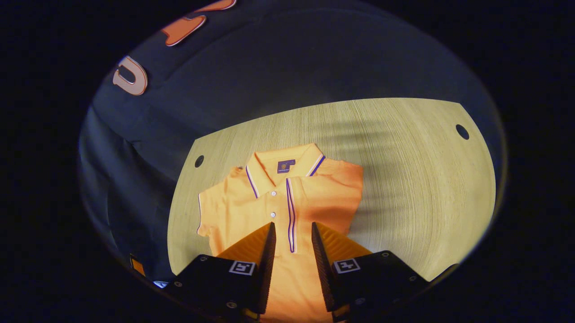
Which lies at the greater depth: the point at <326, 89> or the point at <408, 181>? The point at <326, 89>
How far back from the lens is the point at <391, 137>? 8.8 inches
Say the depth of the point at <373, 221>. 6.9 inches
Please tell me whether the point at <381, 157> or the point at <231, 175> is farther from the camera. The point at <231, 175>
What's the camera's distance to the point at <274, 186>? 11.0 inches
